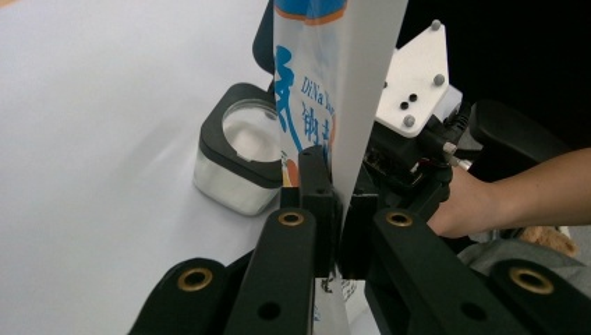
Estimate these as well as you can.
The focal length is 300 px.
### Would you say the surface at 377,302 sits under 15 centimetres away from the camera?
Yes

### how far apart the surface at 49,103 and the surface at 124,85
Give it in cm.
Approximately 6.3 centimetres

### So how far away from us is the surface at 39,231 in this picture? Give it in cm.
Approximately 21.8 centimetres

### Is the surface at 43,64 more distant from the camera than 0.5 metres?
No

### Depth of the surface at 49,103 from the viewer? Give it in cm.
Approximately 26.4 centimetres

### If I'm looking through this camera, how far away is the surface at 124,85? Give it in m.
Approximately 0.298 metres

